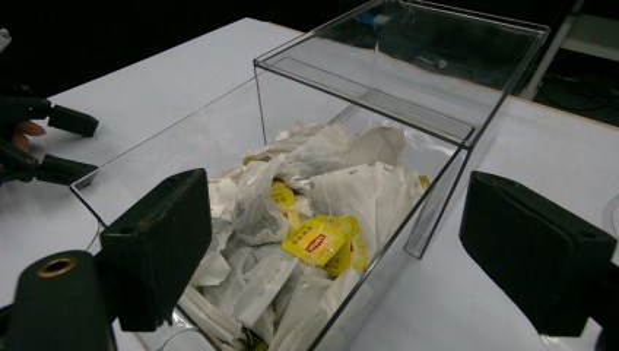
The camera is separated from point (329,230) by 191 mm.
The camera is separated from point (67,225) by 270 mm.
The camera is separated from point (137,224) by 63 mm.
The camera is separated from point (513,231) by 74 mm.
The camera is separated from point (456,284) by 225 mm.
The camera is separated from point (140,101) by 402 mm.
